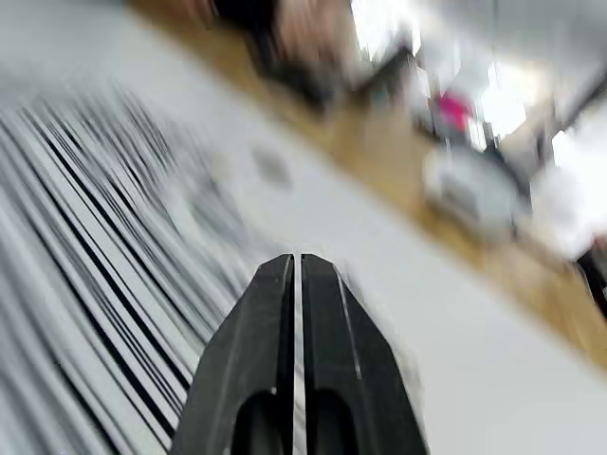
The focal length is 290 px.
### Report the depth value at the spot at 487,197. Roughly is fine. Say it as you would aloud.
four hundred seventy-four millimetres

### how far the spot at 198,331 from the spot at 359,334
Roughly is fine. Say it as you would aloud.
one hundred twenty-eight millimetres

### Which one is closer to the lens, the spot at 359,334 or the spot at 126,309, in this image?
the spot at 359,334

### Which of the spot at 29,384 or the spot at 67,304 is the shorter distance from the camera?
the spot at 29,384

